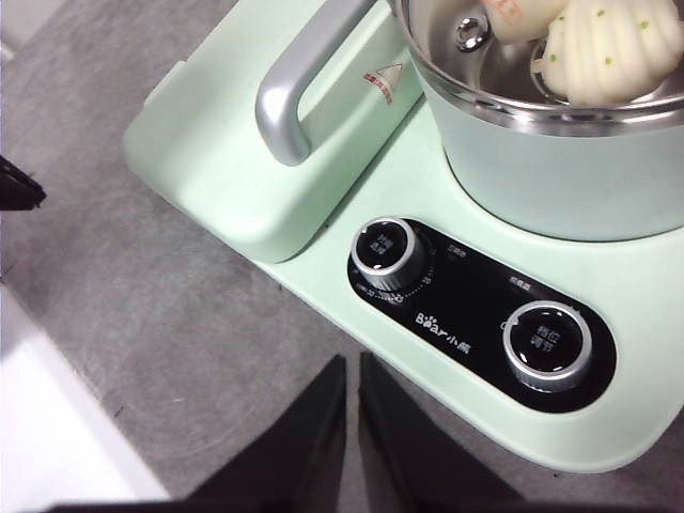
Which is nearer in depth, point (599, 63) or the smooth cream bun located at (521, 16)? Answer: Point (599, 63)
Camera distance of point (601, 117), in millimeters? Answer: About 152 mm
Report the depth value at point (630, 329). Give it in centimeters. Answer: About 20.1 cm
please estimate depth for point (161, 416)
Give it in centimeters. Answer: About 33.0 cm
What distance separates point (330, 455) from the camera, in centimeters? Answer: About 9.3 cm
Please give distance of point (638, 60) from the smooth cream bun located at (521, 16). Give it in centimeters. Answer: About 6.2 cm
